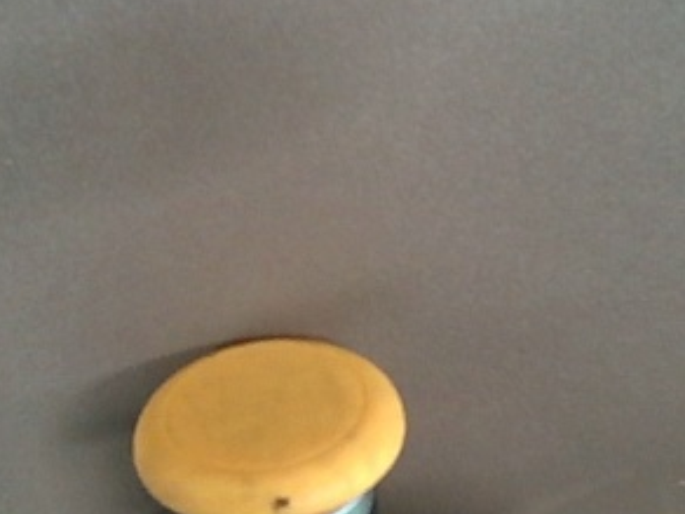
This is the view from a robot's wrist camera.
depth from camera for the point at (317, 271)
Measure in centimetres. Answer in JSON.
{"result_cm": 13.9}
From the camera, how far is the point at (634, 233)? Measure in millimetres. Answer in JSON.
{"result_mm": 140}
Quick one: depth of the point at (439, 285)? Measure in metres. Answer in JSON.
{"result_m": 0.141}
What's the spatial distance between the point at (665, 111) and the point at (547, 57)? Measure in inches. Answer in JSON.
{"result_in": 0.8}
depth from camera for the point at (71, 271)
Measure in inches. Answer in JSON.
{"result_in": 5.3}
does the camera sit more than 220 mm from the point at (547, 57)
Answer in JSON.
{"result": false}
